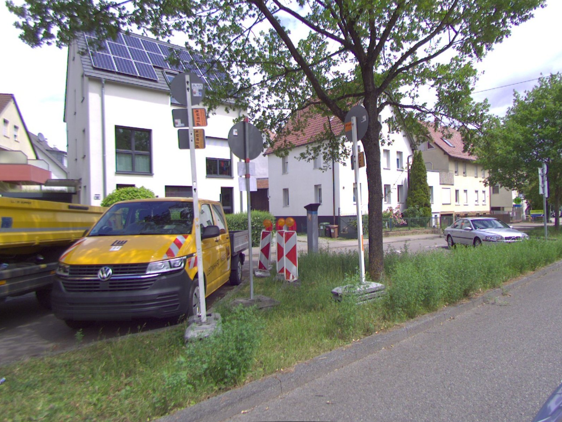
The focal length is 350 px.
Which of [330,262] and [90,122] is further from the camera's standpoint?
[90,122]

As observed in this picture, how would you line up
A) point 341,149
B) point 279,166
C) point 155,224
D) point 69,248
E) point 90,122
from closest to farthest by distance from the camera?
point 69,248, point 155,224, point 341,149, point 90,122, point 279,166

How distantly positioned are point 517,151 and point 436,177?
8121 millimetres

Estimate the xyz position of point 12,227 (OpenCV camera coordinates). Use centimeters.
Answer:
(-372, 21, 501)

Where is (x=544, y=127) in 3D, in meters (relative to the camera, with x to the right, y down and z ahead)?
(16.56, -5.05, 21.16)

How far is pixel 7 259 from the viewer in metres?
5.72

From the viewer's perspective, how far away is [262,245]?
31.3 feet

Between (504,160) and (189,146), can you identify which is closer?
(189,146)

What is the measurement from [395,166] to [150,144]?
20702mm

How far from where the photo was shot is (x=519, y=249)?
8481 millimetres

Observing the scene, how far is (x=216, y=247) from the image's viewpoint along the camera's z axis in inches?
247

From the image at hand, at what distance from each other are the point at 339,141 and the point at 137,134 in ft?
45.3

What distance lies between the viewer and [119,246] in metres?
4.76

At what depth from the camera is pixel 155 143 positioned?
60.1 feet

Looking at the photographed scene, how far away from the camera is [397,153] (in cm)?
3092

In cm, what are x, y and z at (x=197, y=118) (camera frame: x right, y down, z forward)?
(-106, -113, 446)

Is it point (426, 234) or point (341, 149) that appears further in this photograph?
point (426, 234)

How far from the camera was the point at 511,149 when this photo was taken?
22.2 metres

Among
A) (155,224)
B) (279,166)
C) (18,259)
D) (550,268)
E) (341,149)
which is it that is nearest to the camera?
(18,259)

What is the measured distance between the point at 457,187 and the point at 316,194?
60.0 ft

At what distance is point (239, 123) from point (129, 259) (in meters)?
2.49

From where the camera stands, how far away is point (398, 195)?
1436 inches

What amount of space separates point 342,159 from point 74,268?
9.19 metres
